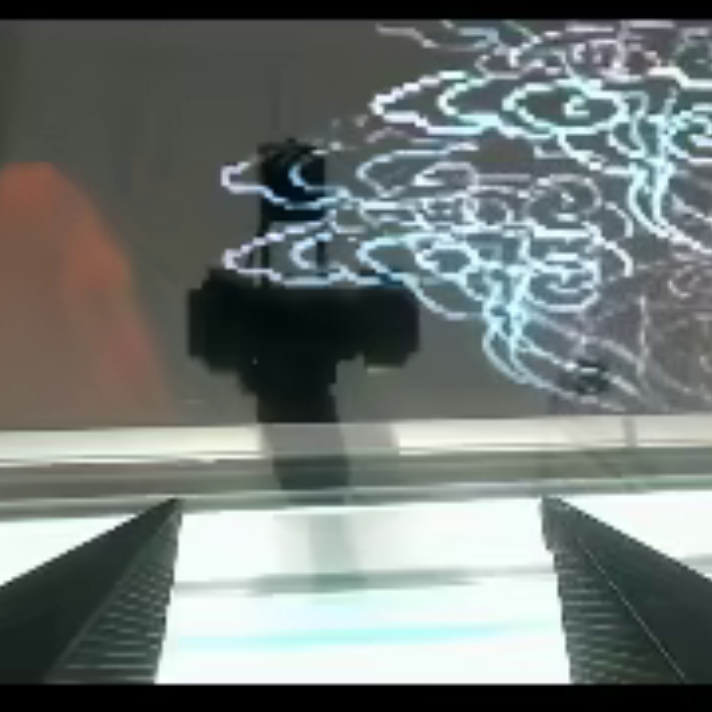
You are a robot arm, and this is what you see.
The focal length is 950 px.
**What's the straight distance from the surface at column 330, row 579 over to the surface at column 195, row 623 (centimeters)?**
5.3 cm

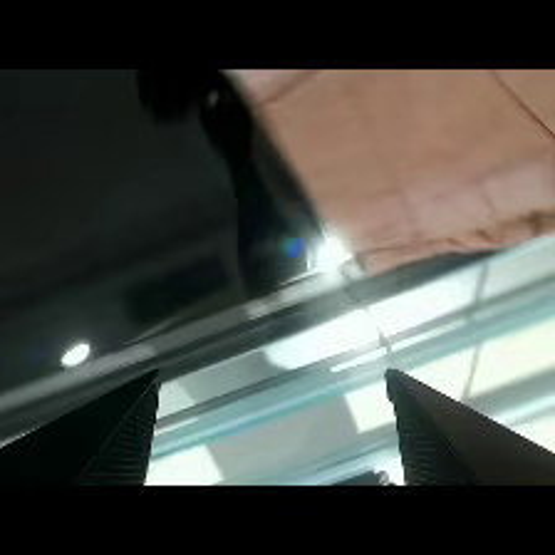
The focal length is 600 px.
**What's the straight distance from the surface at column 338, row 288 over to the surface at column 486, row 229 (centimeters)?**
9.7 cm

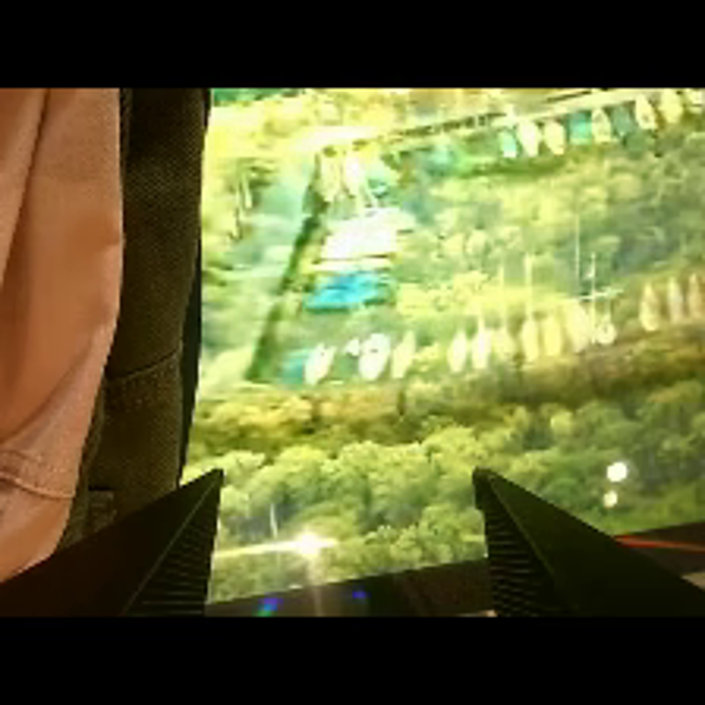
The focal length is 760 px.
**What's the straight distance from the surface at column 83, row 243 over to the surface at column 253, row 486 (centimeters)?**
22.9 cm

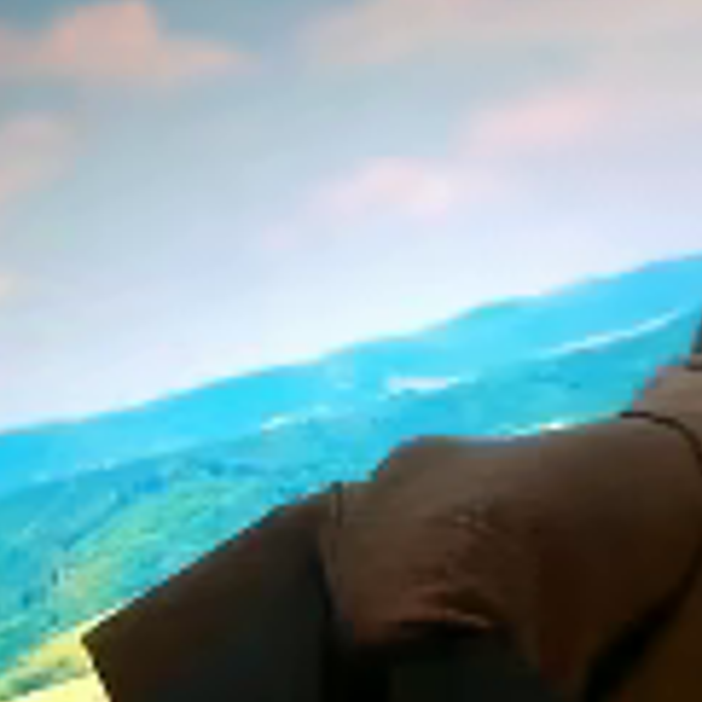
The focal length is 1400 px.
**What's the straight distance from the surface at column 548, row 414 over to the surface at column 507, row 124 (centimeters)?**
15.7 cm

